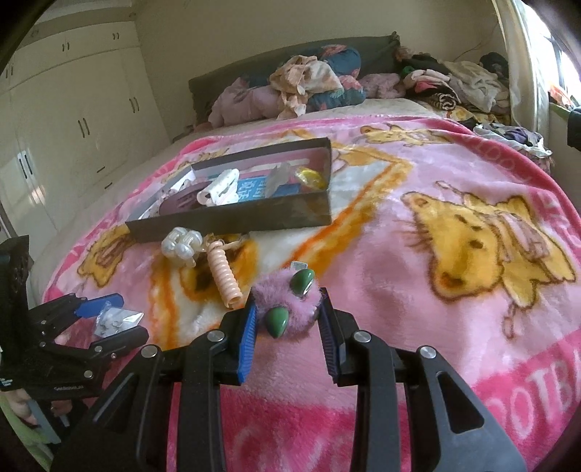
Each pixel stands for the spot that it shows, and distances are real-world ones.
How far is point (391, 306) to point (473, 228)? Answer: I get 120 millimetres.
From the camera's point of view, is point (391, 306) or point (450, 205) farther away? Answer: Point (450, 205) is further.
What is the depth value of point (354, 104)? Answer: About 1050 millimetres from the camera.
Which one is more in the foreground, point (473, 228) or point (253, 126)? Answer: Point (473, 228) is in front.
